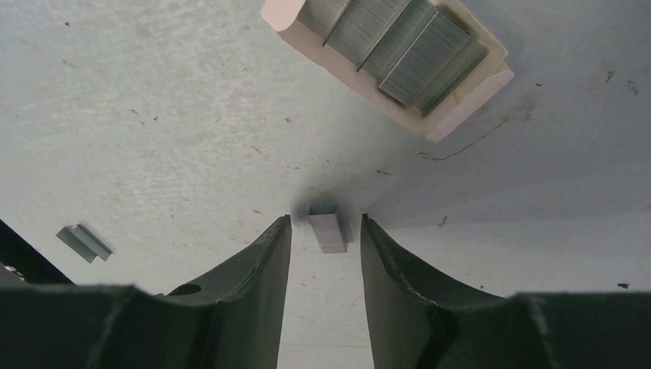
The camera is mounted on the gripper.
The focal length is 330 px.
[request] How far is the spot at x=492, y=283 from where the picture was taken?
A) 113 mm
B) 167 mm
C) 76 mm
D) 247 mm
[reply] B)
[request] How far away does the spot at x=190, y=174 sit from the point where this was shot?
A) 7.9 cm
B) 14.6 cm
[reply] B)
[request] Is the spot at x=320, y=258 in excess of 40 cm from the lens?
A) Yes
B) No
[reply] B)
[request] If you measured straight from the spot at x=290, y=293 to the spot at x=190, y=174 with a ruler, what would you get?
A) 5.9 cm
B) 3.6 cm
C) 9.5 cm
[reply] C)
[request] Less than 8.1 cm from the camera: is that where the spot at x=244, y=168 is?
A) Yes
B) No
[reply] B)
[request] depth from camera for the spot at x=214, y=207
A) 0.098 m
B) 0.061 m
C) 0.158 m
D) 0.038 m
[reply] C)
